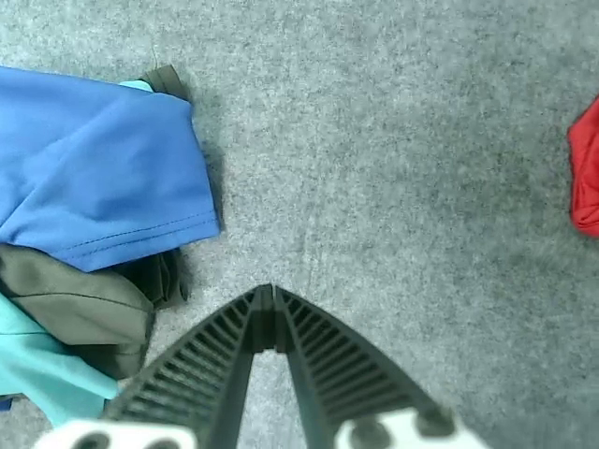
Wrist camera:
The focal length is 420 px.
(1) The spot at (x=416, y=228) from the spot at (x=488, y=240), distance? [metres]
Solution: approx. 0.044 metres
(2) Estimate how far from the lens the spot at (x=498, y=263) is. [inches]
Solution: approx. 10.4 inches
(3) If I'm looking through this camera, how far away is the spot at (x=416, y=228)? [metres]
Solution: approx. 0.270 metres
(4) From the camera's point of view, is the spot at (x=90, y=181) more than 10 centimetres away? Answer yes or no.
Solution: yes
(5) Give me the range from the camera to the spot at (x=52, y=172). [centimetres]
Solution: approx. 23.7 centimetres
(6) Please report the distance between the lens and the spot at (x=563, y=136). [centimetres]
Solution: approx. 26.1 centimetres
